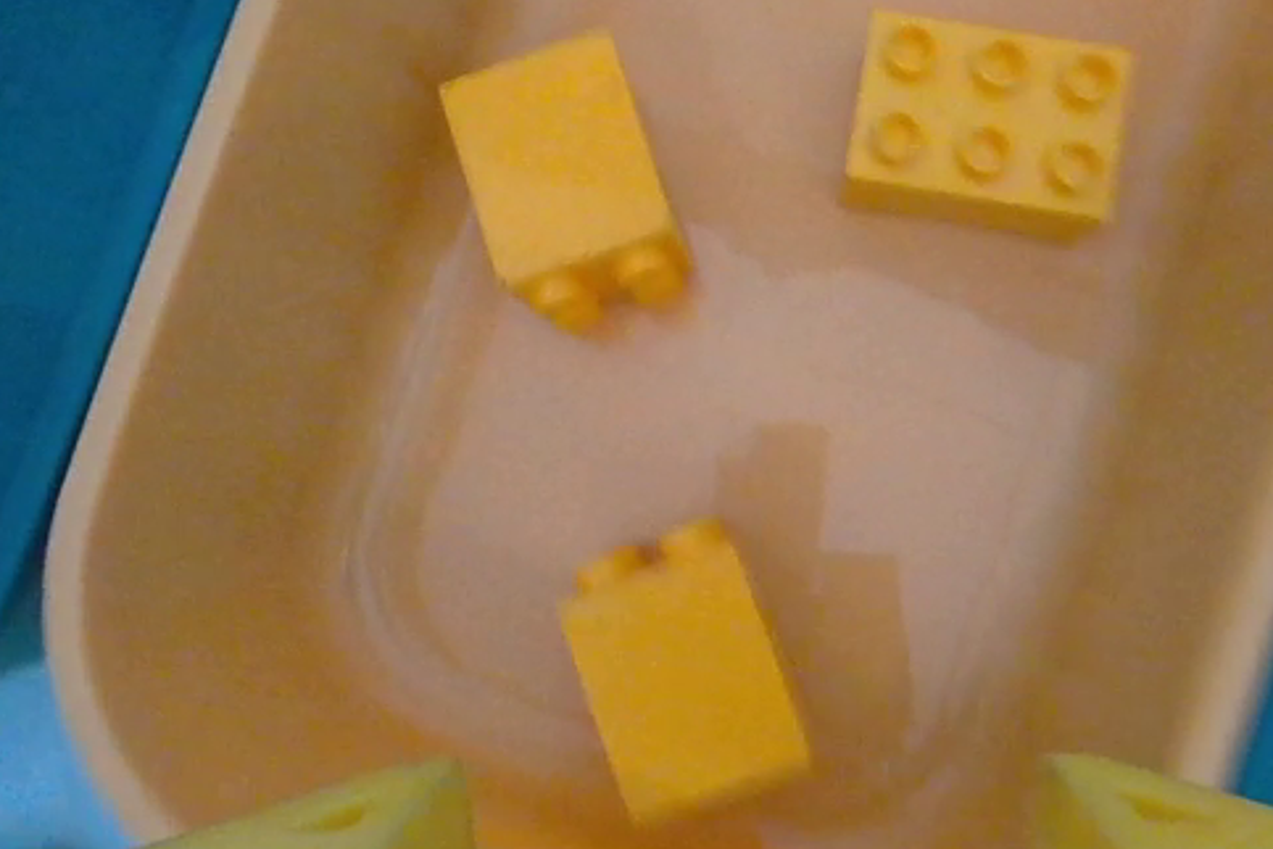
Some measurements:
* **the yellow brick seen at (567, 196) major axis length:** 44 millimetres.
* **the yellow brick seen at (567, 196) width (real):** 31 millimetres.
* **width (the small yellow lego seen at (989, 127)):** 47 millimetres.
